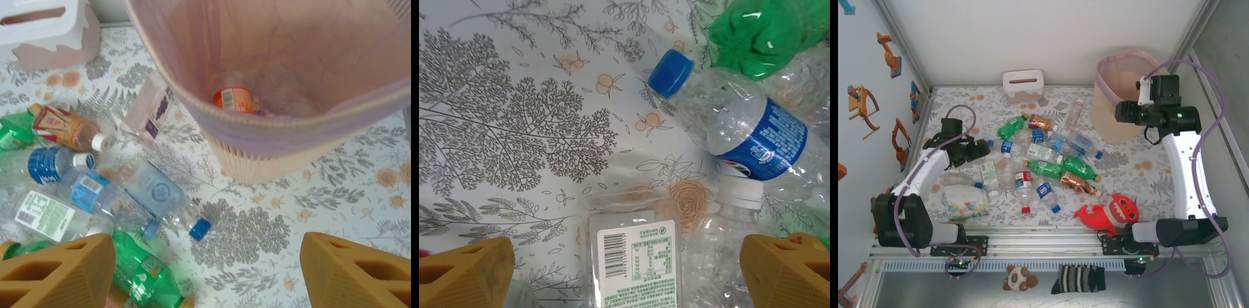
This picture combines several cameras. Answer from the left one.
Which way to the bin at pixel column 257, row 168 from the tool tip, left or right?
Answer:
right
What distance along the pointing axis separates the jaws from the orange label at pixel column 232, row 99? Use centimeters.
Answer:
27.9
How far ahead, along the approach direction, is the bin at pixel column 257, row 168 from the gripper fingers? Use centimeters.
Answer:
16.0
